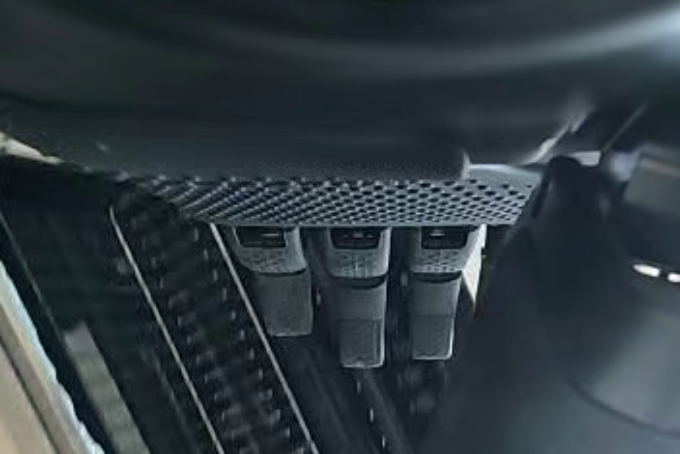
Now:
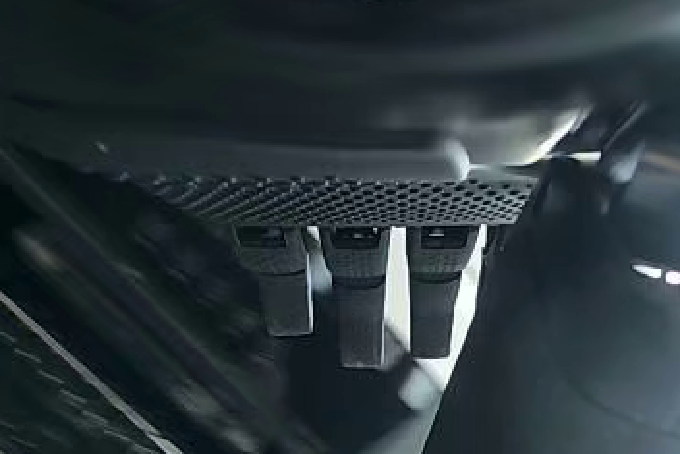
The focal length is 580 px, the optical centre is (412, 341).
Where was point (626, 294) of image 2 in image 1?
on the gripper
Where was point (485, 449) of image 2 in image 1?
on the gripper
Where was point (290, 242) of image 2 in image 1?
on the gripper
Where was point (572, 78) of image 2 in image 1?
on the gripper
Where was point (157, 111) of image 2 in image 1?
on the gripper
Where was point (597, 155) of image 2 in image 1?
on the gripper
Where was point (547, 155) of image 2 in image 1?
on the gripper
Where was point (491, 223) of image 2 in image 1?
on the gripper
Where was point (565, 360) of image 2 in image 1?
on the gripper
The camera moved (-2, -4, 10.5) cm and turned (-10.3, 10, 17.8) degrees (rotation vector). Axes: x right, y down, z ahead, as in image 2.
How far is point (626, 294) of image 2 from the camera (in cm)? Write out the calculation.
Match in image 1: it moves with the camera, so can't triangulate
Depth by eye ≈ 6.3 cm
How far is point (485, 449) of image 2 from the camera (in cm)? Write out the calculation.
Match in image 1: it moves with the camera, so can't triangulate
Depth by eye ≈ 7.8 cm
